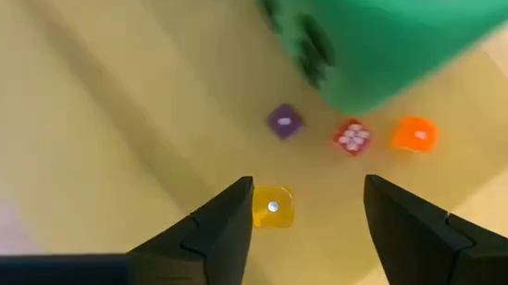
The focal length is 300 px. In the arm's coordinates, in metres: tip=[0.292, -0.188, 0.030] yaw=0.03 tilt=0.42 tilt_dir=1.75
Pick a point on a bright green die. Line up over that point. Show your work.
Bright green die: pixel (372, 30)
Where the gripper would land: (314, 184)
Gap right in the image: about 0.012 m
Gap up in the image: about 0.045 m
Image right, in the arm's axes = (cos(yaw), sin(yaw)) = (cos(0.03), sin(0.03)) = (1.000, 0.030)
Image up, in the arm's axes = (-sin(yaw), cos(yaw)) = (-0.030, 1.000)
Move = gap right * image right + gap up * image up = 0.012 * (1.000, 0.030) + 0.045 * (-0.030, 1.000) = (0.011, 0.045) m
Target = tip + move = (0.292, -0.188) + (0.011, 0.045) = (0.303, -0.143) m
Length of the move = sqrt(0.011^2 + 0.045^2) = 0.046 m
Lined up to begin with (within 0.02 m)? 0.046 >= 0.02, so no
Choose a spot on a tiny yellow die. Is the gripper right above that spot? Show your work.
Tiny yellow die: pixel (275, 195)
Where the gripper would land: (314, 184)
Gap right in the image: about -0.019 m
Gap up in the image: about -0.004 m
Image right, in the arm's axes = (cos(yaw), sin(yaw)) = (cos(0.03), sin(0.03)) = (1.000, 0.030)
Image up, in the arm's axes = (-sin(yaw), cos(yaw)) = (-0.030, 1.000)
Move = gap right * image right + gap up * image up = -0.019 * (1.000, 0.030) + (-0.004) * (-0.030, 1.000) = (-0.019, -0.005) m
Target = tip + move = (0.292, -0.188) + (-0.019, -0.005) = (0.273, -0.193) m
Length of the move = sqrt((-0.019)^2 + (-0.005)^2) = 0.01965 m
Lined up (within 0.02 m)? 0.01965 < 0.02, so yes
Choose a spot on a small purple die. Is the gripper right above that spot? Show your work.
Small purple die: pixel (285, 121)
Where the gripper would land: (314, 184)
Gap right in the image: about -0.014 m
Gap up in the image: about 0.031 m
Image right, in the arm's axes = (cos(yaw), sin(yaw)) = (cos(0.03), sin(0.03)) = (1.000, 0.030)
Image up, in the arm's axes = (-sin(yaw), cos(yaw)) = (-0.030, 1.000)
Move = gap right * image right + gap up * image up = -0.014 * (1.000, 0.030) + 0.031 * (-0.030, 1.000) = (-0.015, 0.031) m
Target = tip + move = (0.292, -0.188) + (-0.015, 0.031) = (0.277, -0.157) m
Length of the move = sqrt((-0.015)^2 + 0.031^2) = 0.034 m
Lined up (within 0.02 m)? 0.034 >= 0.02, so no
